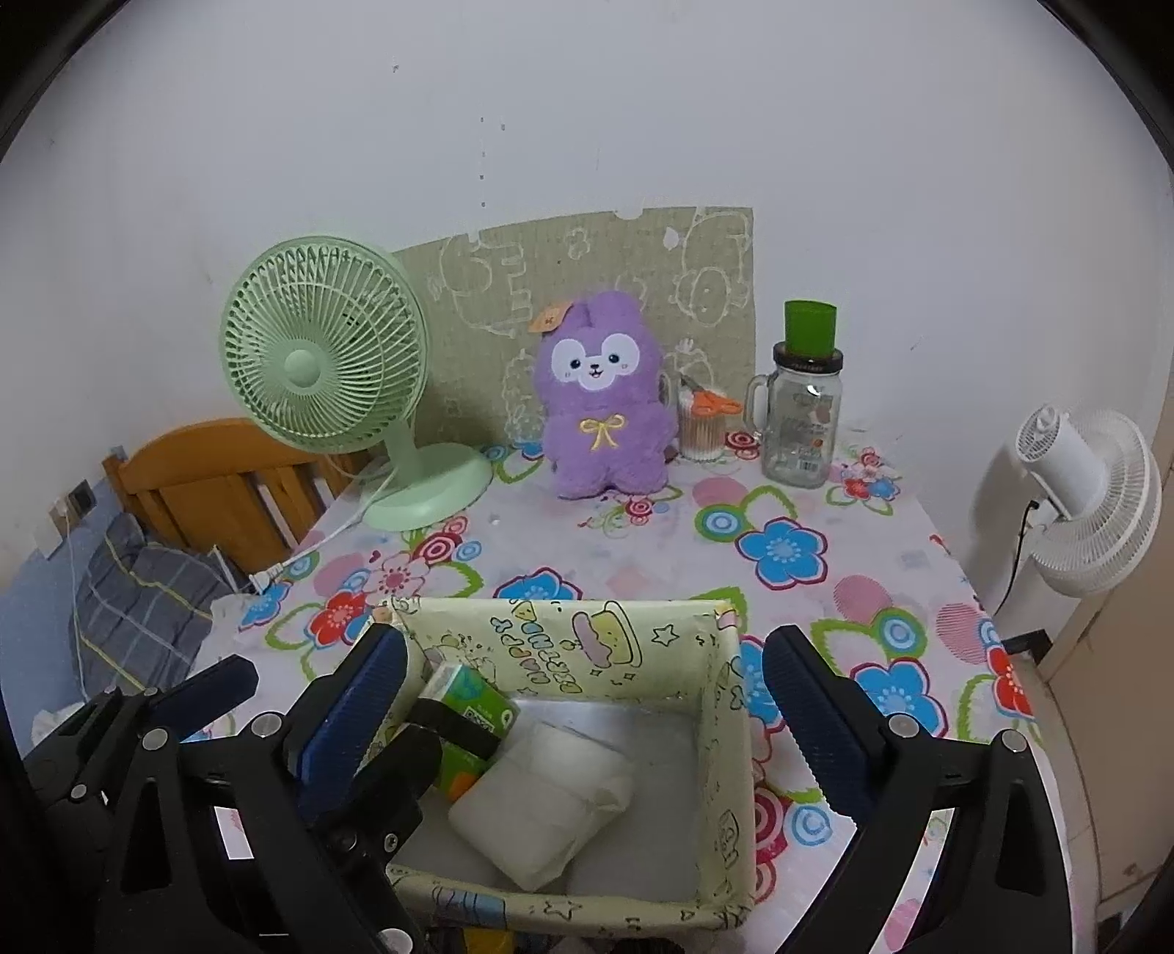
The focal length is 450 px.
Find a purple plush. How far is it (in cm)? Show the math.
Pixel: (606, 400)
Edges: (542, 402), (659, 389)
Size in the image = sqrt((659 - 542)^2 + (402 - 389)^2) = 118 px
Real size ≈ 12.2 cm
Distance = focal length * real size / size in the image = 450 * 12.2 / 118 = 46.5 cm
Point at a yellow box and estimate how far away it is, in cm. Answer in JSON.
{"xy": [723, 726], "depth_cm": 16.6}
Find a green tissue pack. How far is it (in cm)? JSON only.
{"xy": [469, 704], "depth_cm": 23.1}
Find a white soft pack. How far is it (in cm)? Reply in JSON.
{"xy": [547, 800], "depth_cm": 19.0}
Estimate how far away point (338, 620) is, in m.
0.361
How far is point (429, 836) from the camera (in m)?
0.197
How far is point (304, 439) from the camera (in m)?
0.372
